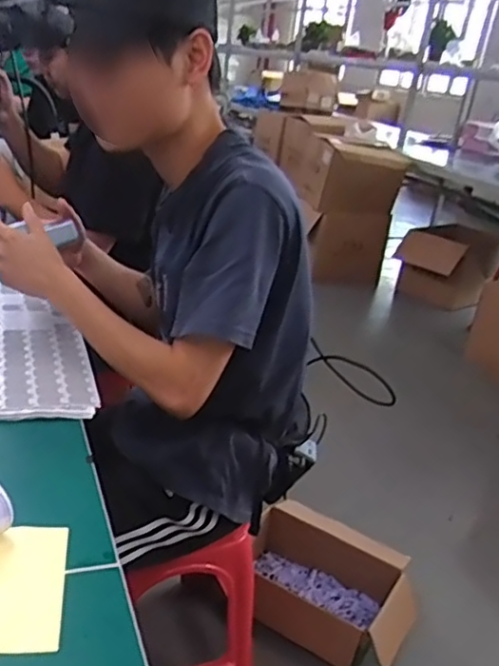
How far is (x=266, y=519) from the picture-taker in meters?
1.49

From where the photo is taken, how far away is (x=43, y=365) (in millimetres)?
820

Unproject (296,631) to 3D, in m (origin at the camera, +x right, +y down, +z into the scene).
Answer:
(0.100, 0.641, 1.256)

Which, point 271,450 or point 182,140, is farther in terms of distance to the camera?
point 271,450

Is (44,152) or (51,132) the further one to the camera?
(51,132)

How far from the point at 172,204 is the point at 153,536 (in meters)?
0.49

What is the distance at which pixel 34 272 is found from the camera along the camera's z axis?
79.0 centimetres

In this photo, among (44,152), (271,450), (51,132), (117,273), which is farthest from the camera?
(51,132)

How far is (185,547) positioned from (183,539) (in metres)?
0.03

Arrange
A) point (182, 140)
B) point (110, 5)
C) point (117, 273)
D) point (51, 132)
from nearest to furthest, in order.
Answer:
point (110, 5), point (182, 140), point (117, 273), point (51, 132)

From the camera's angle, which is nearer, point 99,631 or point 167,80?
point 99,631

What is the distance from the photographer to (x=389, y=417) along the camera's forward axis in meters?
2.08

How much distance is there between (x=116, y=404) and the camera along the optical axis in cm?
106.9

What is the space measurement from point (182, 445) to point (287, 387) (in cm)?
18.6

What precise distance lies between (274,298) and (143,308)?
1.296ft

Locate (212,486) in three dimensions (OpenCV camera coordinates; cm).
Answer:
(-5.6, 23.0, 89.6)

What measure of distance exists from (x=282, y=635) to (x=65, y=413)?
841 mm

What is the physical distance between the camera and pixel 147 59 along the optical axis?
0.75 m

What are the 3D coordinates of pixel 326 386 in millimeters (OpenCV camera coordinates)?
(244, 179, 1982)

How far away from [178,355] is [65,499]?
9.75 inches

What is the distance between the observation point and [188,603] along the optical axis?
1.39m

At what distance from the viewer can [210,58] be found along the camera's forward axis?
0.77 m

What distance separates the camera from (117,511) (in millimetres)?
905
